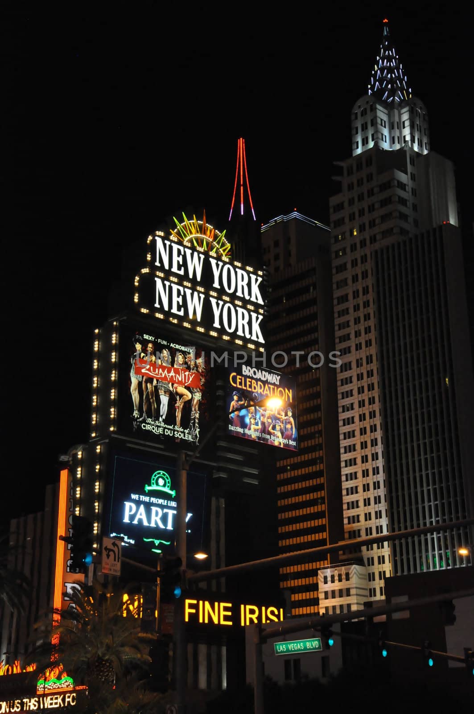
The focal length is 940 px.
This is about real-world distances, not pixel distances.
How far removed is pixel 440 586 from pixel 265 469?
1517 cm

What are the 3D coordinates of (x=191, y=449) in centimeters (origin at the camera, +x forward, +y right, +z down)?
(6197, -301, 604)

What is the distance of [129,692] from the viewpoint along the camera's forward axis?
1615 inches

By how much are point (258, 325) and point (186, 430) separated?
40.9 feet

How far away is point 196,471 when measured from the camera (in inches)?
2474

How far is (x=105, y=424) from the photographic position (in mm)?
58531

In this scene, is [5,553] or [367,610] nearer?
[367,610]

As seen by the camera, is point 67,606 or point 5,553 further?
point 67,606

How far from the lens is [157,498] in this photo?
193 feet

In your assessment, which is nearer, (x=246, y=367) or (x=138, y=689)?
(x=138, y=689)

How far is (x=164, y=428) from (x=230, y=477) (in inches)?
256

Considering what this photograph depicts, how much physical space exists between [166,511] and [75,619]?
47.0 ft

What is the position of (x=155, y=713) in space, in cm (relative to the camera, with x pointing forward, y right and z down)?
(4122, -354, 1553)

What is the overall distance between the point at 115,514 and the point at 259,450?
43.2 feet

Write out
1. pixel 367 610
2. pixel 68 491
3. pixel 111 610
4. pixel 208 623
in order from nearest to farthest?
1. pixel 367 610
2. pixel 111 610
3. pixel 208 623
4. pixel 68 491

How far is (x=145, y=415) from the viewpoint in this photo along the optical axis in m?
59.9

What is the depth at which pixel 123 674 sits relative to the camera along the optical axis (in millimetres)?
47812

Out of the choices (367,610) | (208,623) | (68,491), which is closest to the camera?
(367,610)

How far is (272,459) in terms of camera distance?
67375 mm

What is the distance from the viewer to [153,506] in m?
58.4

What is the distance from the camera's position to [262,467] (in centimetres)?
6681

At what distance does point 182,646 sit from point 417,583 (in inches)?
1856

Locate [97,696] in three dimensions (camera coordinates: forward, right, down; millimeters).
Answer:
(40719, -5995, 14612)
